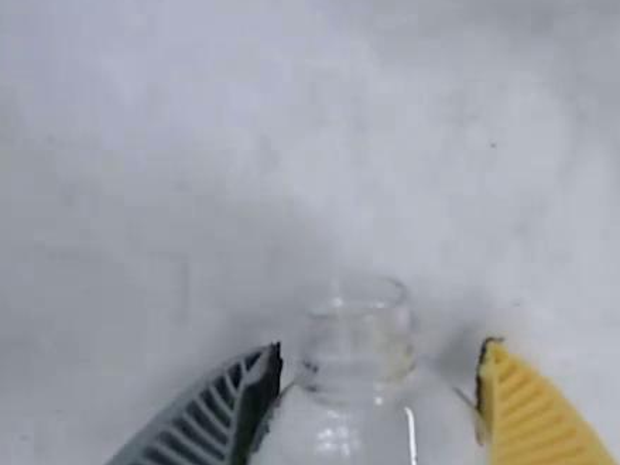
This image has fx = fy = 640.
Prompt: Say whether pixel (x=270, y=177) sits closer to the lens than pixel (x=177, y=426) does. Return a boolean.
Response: False

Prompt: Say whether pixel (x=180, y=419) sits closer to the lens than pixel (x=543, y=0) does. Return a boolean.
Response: True

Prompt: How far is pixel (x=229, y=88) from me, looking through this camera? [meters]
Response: 0.13 m

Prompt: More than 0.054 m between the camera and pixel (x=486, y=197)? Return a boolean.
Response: True

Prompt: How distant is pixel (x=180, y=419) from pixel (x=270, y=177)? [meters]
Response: 0.05 m

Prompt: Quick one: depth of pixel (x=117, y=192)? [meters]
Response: 0.14 m

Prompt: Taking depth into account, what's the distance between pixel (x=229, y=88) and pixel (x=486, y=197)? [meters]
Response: 0.06 m

